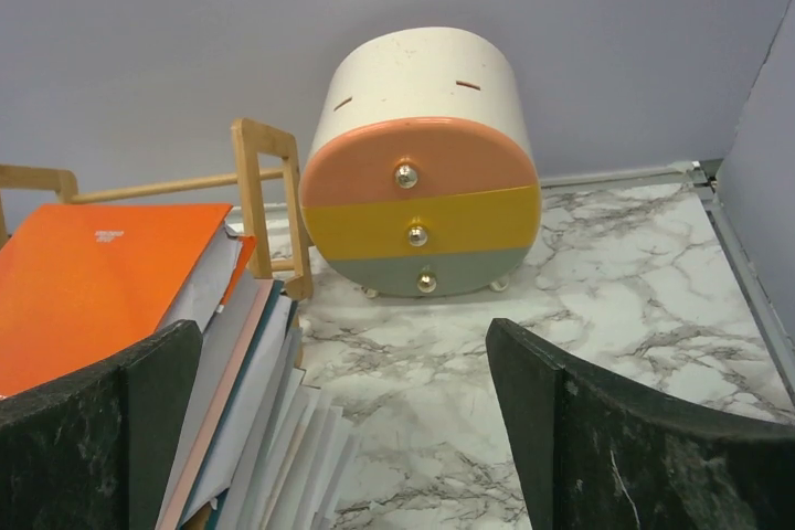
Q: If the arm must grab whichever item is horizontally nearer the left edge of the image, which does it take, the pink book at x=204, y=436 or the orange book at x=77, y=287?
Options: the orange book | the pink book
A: the orange book
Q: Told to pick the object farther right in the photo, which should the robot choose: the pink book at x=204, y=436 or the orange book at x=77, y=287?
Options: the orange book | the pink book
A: the pink book
